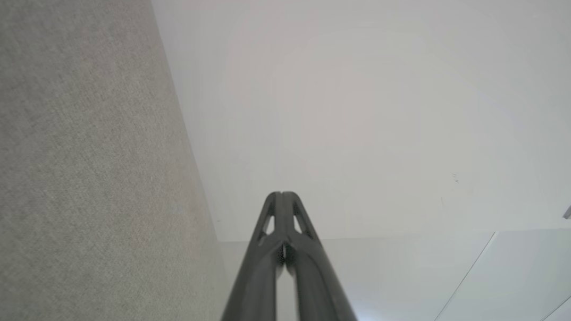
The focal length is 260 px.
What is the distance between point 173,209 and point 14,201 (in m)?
0.212

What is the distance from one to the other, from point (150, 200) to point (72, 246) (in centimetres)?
11.0

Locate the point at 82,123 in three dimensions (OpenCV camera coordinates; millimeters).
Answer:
(-151, -28, 190)

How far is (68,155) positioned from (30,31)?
0.262 ft

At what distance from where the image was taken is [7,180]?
13.4cm

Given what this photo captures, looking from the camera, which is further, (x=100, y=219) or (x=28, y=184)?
(x=100, y=219)

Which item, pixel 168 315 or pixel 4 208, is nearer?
pixel 4 208

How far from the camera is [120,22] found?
0.813 ft

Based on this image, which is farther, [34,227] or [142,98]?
[142,98]

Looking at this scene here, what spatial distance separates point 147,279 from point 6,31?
240mm

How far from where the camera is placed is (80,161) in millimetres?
186

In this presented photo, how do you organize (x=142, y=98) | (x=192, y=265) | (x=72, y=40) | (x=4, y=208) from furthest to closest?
(x=192, y=265) > (x=142, y=98) > (x=72, y=40) > (x=4, y=208)

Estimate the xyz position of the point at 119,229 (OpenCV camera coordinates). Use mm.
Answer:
(-146, 61, 227)

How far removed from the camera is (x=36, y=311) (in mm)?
149

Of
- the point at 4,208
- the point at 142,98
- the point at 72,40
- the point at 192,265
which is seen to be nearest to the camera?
the point at 4,208

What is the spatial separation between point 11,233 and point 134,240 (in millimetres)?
121

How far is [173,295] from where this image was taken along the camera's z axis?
334mm

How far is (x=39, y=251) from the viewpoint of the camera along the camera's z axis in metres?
0.152

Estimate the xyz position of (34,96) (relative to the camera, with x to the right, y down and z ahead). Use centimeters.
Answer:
(-15.4, -3.9, 15.3)

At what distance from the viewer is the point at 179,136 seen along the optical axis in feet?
1.276

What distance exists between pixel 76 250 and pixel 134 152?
0.348 feet

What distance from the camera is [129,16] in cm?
26.5

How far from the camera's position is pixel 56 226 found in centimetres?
16.4
